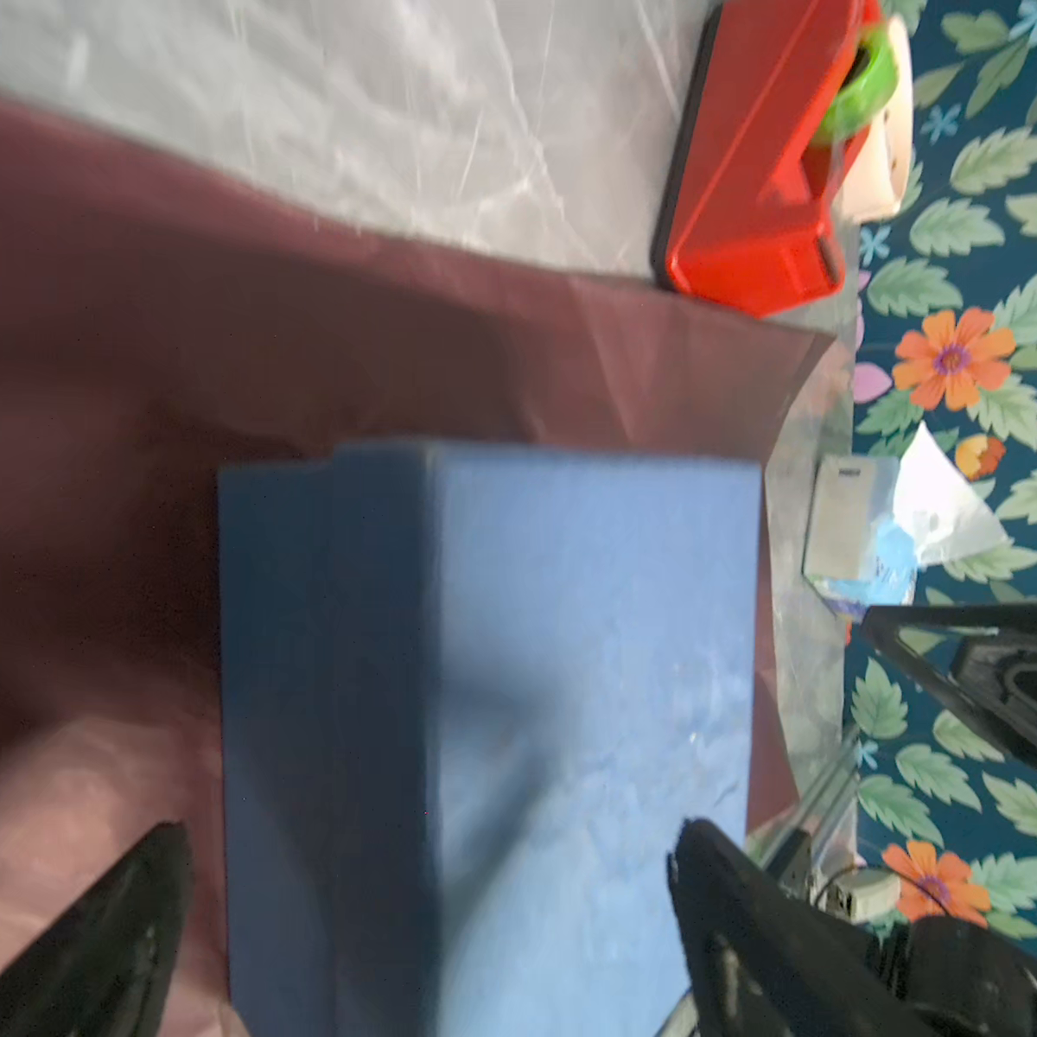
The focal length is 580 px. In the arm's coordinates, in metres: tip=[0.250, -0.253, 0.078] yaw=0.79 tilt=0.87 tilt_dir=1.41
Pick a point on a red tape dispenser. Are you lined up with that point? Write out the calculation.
Red tape dispenser: at (797, 77)
Spot straight below the gripper: (439, 857)
Gap right in the picture ≈ 0.227 m
Gap up in the picture ≈ 0.232 m
Picture right, in the arm's axes = (cos(yaw), sin(yaw)) = (cos(0.79), sin(0.79)) = (0.704, 0.710)
Picture up, in the arm's axes = (-sin(yaw), cos(yaw)) = (-0.710, 0.704)
Move = gap right × picture right + gap up × picture up = 0.227 × (0.704, 0.710) + 0.232 × (-0.710, 0.704) = (-0.005, 0.324) m
Target = tip + move = (0.250, -0.253) + (-0.005, 0.324) = (0.245, 0.071) m
Distance to move = √((-0.005)² + 0.324²) = 0.324 m
Lined up (within 0.02 m)? 0.324 ≥ 0.02, so no
